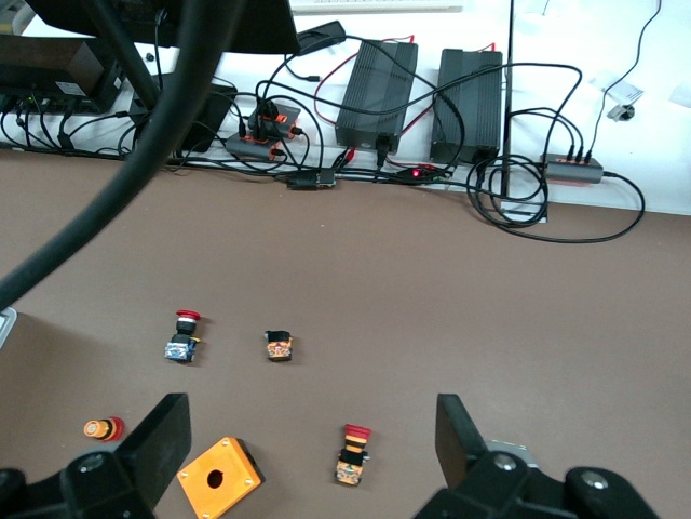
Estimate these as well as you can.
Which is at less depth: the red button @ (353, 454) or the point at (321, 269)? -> red button @ (353, 454)
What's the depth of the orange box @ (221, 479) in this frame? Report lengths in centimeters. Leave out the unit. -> 53.6
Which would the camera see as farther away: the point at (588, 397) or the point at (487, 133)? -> point at (487, 133)
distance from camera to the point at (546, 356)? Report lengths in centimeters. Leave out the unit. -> 62.5
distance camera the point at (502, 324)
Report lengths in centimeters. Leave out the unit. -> 65.0
